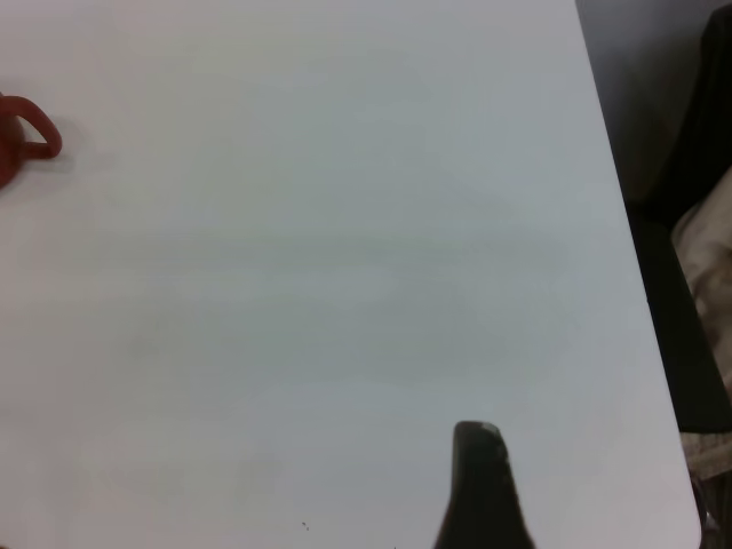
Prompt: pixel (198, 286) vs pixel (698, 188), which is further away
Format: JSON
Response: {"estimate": "pixel (698, 188)"}

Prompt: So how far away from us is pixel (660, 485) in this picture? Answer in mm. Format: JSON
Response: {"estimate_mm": 459}

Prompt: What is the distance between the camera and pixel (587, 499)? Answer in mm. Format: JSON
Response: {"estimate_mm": 454}

